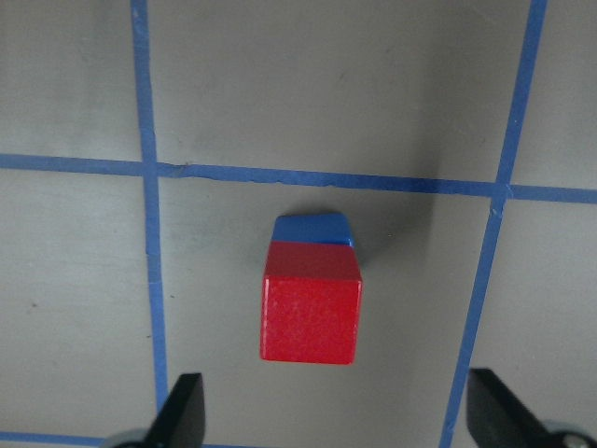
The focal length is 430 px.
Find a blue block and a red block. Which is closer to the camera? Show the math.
Blue block: pixel (324, 229), depth ≈ 29.8 cm
Red block: pixel (312, 280), depth ≈ 22.4 cm
Compare the depths: 22.4 < 29.8
Answer: red block
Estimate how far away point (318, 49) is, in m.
0.297
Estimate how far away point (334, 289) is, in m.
0.226
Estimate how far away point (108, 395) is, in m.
0.386
